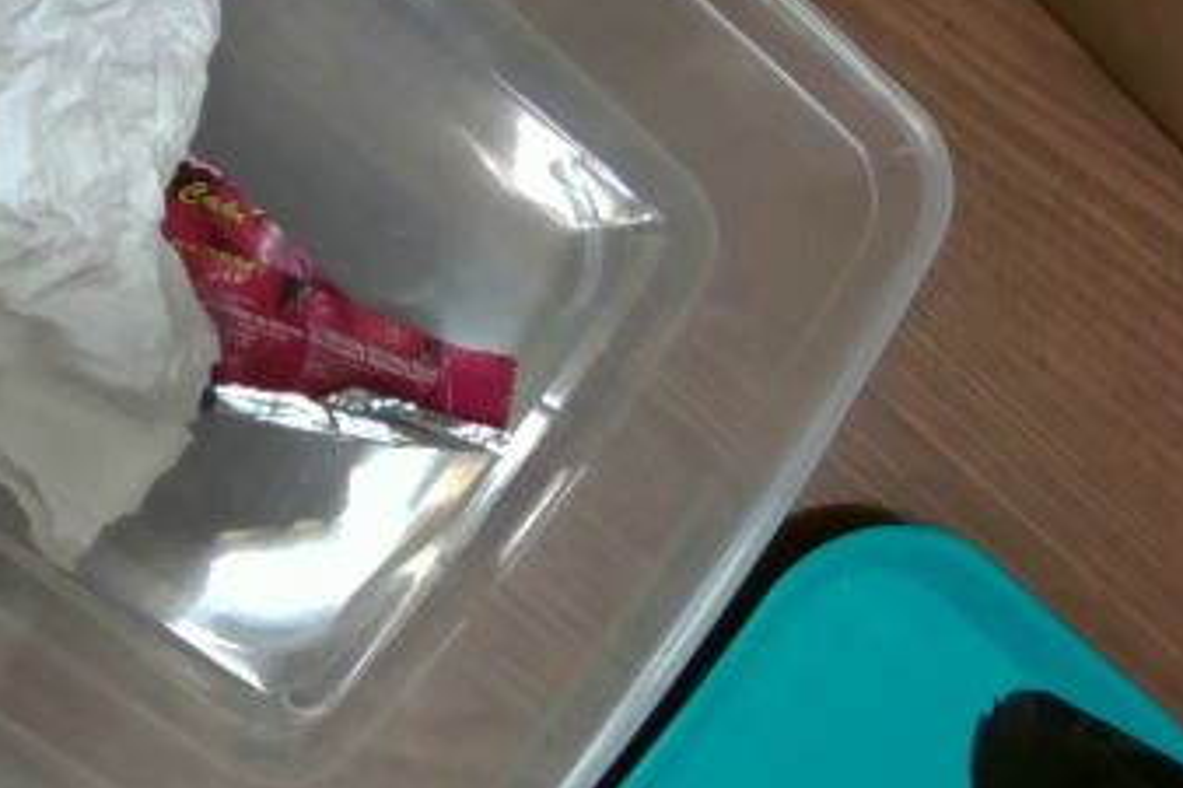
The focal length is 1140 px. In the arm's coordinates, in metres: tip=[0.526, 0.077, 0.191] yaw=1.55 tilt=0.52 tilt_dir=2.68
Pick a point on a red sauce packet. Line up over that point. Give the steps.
Red sauce packet: at (313, 344)
Spot straight below the gripper: (247, 475)
Error right in the picture ~ 0.012 m
Error up in the picture ~ 0.033 m
Picture right, in the arm's axes = (cos(yaw), sin(yaw)) = (cos(1.55), sin(1.55)) = (0.021, 1.000)
Picture up, in the arm's axes = (-sin(yaw), cos(yaw)) = (-1.000, 0.021)
Move = error right * picture right + error up * picture up = 0.012 * (0.021, 1.000) + 0.033 * (-1.000, 0.021) = (-0.033, 0.013) m
Target = tip + move = (0.526, 0.077) + (-0.033, 0.013) = (0.493, 0.090) m
Length of the move = sqrt((-0.033)**2 + 0.013**2) = 0.035 m
Already lined up (within 0.02 m)? 0.035 >= 0.02, so no
